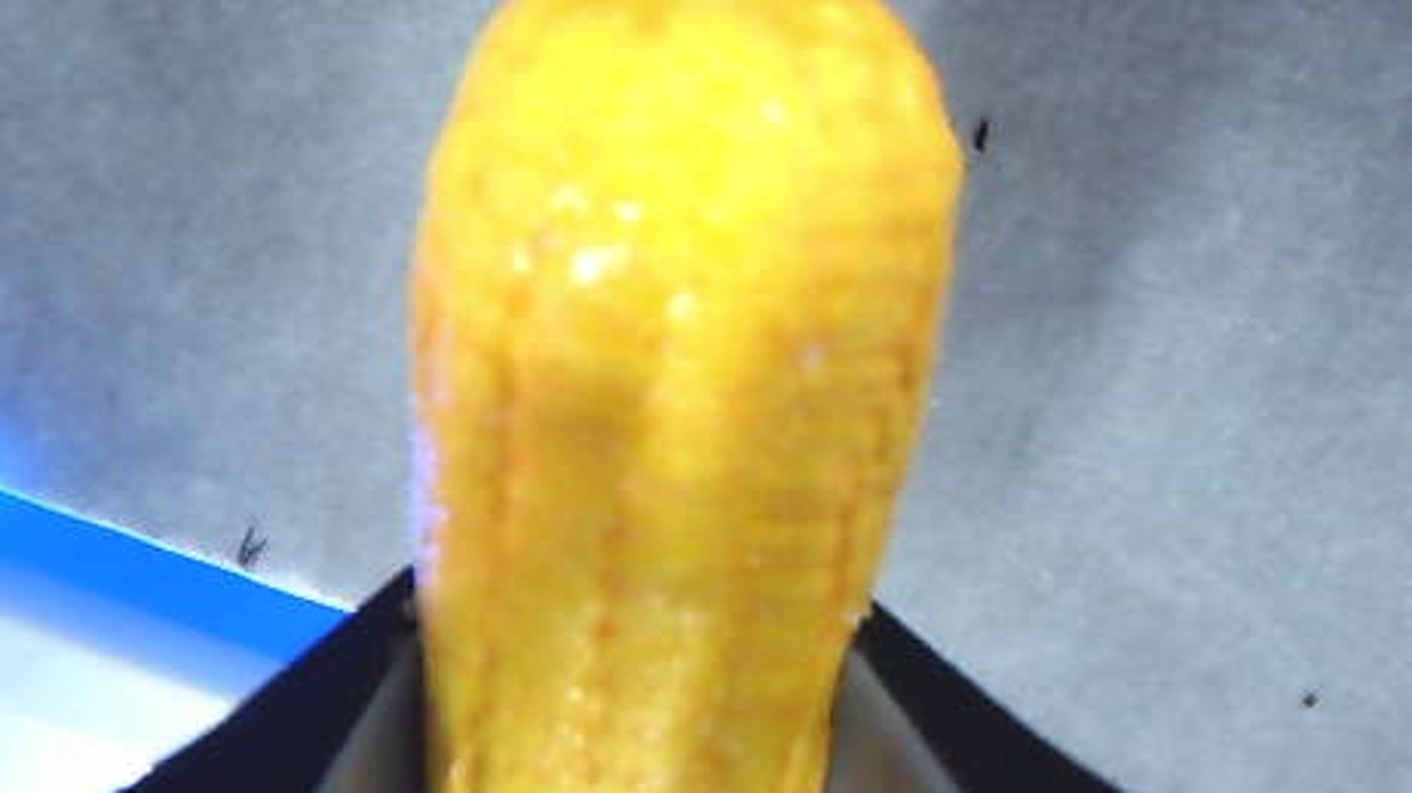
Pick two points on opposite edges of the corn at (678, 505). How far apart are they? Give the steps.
True span ≈ 3.5 cm
Edge pixels: (419, 468), (882, 535)
Span in pixels = sqrt((882 - 419)^2 + (535 - 468)^2) = 468 px
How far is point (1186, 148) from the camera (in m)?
0.25
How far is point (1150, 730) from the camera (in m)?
0.27
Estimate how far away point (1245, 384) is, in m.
0.26
